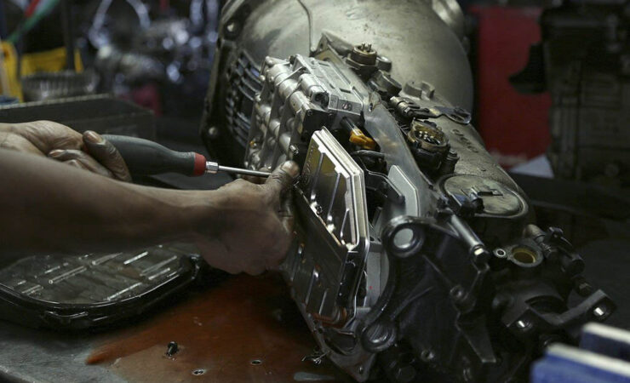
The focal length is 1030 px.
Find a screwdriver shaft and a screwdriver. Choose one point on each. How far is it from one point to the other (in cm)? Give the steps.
Screwdriver shaft: pixel (233, 170), depth: about 117.5 cm
Screwdriver: pixel (168, 158), depth: about 116.5 cm
Offset across the image: about 7.5 cm
Depth offset = 117.5 - 116.5 = 1.0 cm
Distance = sqrt(offset across the image^2 + depth offset^2) = sqrt(7.5^2 + 1.0^2) = 7.6 cm
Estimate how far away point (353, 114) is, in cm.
117.0
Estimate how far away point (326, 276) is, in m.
1.073
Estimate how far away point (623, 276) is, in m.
1.421
